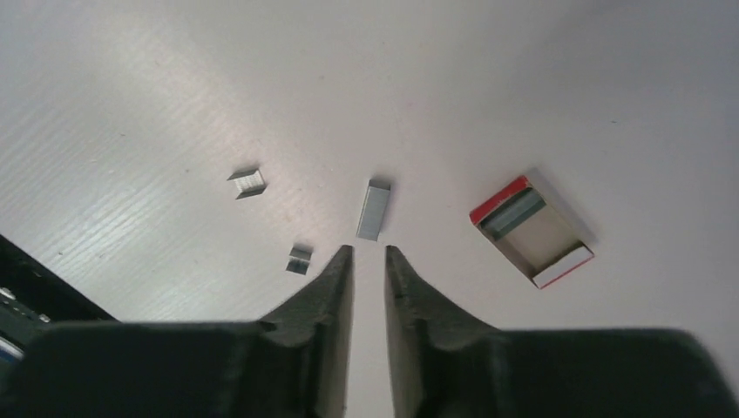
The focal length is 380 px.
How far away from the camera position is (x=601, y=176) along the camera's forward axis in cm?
20.3

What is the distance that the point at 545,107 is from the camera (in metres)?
0.187

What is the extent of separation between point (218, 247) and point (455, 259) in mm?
149

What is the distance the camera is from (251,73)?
7.26 inches

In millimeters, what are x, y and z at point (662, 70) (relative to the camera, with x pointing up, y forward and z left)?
(66, 176, -138)

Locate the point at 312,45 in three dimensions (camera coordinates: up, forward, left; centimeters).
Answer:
(7.8, 17.7, 2.9)

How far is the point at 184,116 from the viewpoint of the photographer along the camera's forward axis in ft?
0.644

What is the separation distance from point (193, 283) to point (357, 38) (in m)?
0.188

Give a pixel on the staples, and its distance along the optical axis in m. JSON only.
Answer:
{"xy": [374, 209], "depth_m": 0.217}

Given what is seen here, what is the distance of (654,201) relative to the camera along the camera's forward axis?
0.209m

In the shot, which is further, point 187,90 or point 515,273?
point 515,273

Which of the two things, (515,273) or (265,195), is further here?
(515,273)

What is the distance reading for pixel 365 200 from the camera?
21.5 cm

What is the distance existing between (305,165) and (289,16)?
0.074 metres

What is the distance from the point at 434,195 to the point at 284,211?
88mm

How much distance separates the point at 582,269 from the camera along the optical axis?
23.3 cm

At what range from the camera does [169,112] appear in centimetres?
19.5

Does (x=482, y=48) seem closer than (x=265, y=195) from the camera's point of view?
Yes
